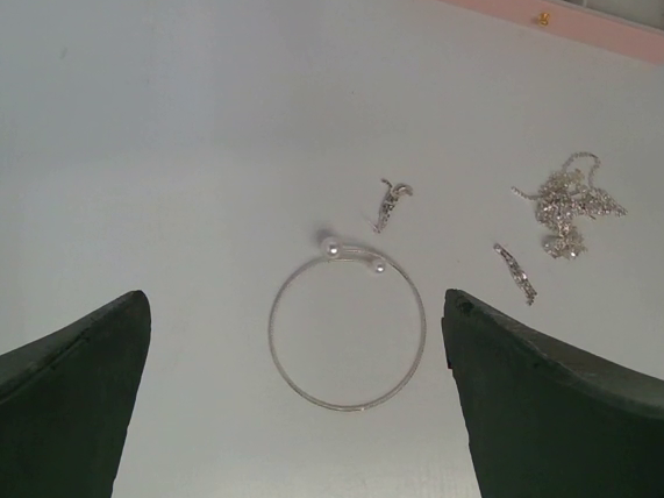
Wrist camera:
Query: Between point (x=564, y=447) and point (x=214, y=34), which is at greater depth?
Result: Point (x=214, y=34).
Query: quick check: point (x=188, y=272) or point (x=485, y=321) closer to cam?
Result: Point (x=485, y=321).
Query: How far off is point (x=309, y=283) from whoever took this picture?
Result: About 35.1 cm.
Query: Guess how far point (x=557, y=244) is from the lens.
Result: About 38.4 cm.
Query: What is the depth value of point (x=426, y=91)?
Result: About 38.0 cm.
